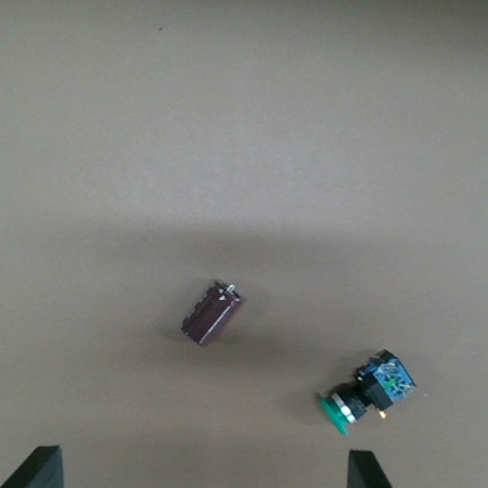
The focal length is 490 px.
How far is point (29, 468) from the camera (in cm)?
13.2
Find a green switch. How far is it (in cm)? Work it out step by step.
Position in the image: (364, 394)
Edge pixels: (331, 422), (404, 367)
Span in pixels = sqrt((404 - 331)^2 + (422 - 367)^2) = 91 px
Physical span: about 7.9 cm
Distance = focal length * physical span / span in pixels = 490 * 7.9 / 91 = 42.5 cm
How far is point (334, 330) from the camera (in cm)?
43.2
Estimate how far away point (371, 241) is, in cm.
42.1
